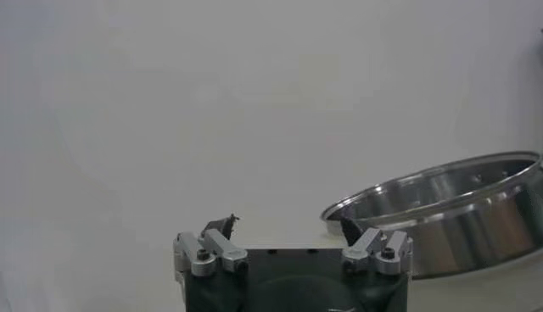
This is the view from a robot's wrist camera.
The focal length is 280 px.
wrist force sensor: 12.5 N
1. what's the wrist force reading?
The wrist force sensor reads 12.5 N.
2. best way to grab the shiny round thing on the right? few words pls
Pinch the rim gently
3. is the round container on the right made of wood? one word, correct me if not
Metal
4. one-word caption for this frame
Cookware
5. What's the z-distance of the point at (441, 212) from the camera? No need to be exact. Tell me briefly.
29 centimeters, roughly.
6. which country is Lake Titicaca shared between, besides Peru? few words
It's shared with Bolivia
